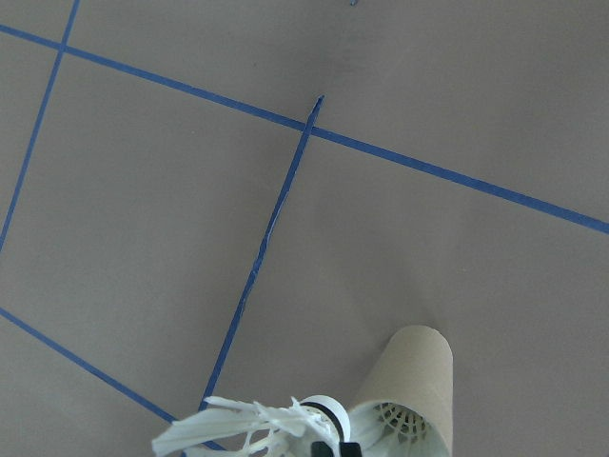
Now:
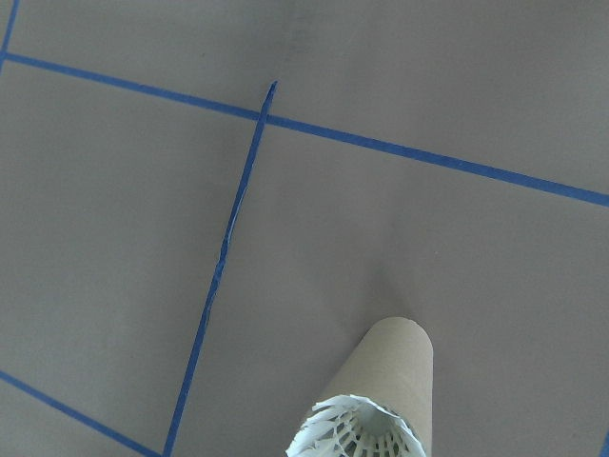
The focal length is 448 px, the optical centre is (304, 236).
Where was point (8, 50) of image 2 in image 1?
[67, 44]
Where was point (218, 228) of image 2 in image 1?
[258, 228]
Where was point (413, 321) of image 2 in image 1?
[436, 330]
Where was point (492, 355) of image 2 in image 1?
[502, 366]
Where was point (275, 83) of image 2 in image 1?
[322, 97]
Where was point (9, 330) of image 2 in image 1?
[57, 303]
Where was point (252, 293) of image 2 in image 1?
[286, 290]
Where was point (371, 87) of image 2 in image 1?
[413, 110]
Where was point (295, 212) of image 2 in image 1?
[331, 220]
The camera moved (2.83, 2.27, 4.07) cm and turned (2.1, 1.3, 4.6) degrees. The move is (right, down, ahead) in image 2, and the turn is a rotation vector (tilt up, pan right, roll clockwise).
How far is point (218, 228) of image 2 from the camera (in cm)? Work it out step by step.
In image 1: (258, 228)
Lens distortion: small
With the camera's turn undone = (258, 228) rotated by (-2.1, -1.3, -4.6) degrees = (248, 249)
Shift in x = 248 - 218 = 30 px
Pixels from centre = 248 - 304 = -56 px
Depth = (focal length * move right - pixels from centre * move ahead) / shift = (448 * 2.83 - (-56) * 4.07) / 30 = (1267.84 - (-227.92)) / 30 = 1495.76 / 30 = 49.9 cm
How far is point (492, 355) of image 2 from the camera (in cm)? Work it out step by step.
In image 1: (502, 366)
Lens distortion: small
With the camera's turn undone = (502, 366) rotated by (-2.1, -1.3, -4.6) degrees = (502, 367)
Shift in y = 367 - 355 = 12 px
Pixels from centre = 367 - 236 = 131 px
Depth = (focal length * move down - pixels from centre * move ahead) / shift = (448 * 2.27 - 131 * 4.07) / 12 = (1016.96 - 533.17) / 12 = 483.79 / 12 = 40.3 cm
